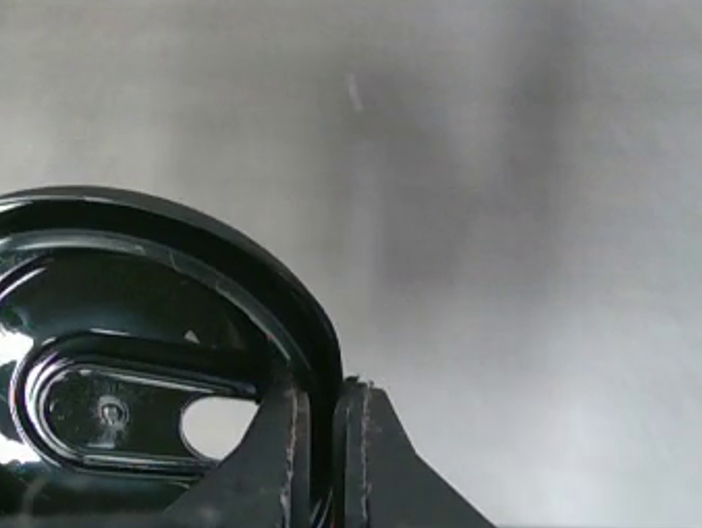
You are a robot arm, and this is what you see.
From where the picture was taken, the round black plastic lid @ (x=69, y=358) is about 14.4 cm away.
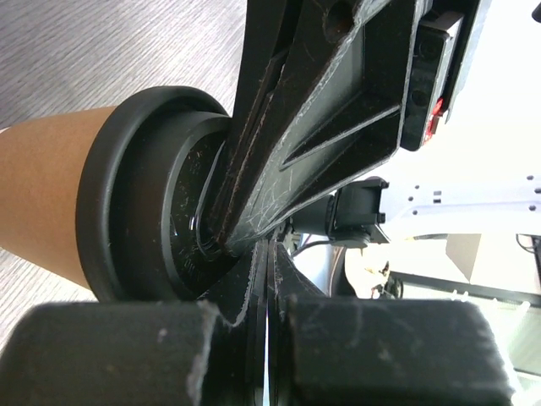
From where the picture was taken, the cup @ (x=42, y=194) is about 10.1 cm away.
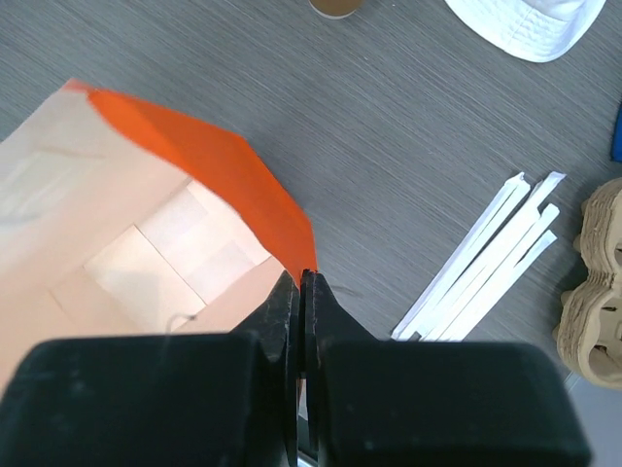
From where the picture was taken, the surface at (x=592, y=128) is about 43.1 cm away.
